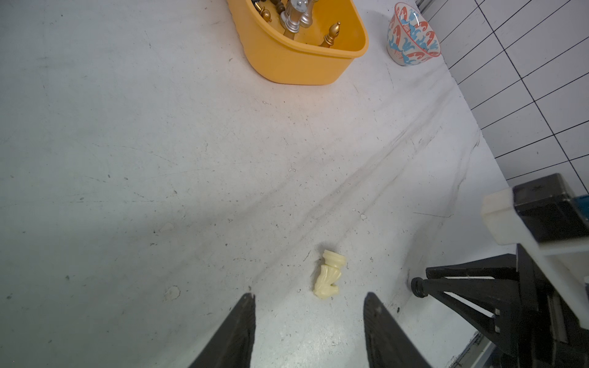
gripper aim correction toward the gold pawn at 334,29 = 3.9 centimetres right, then 13.5 centimetres up
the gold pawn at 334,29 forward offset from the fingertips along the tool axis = 26.2 centimetres
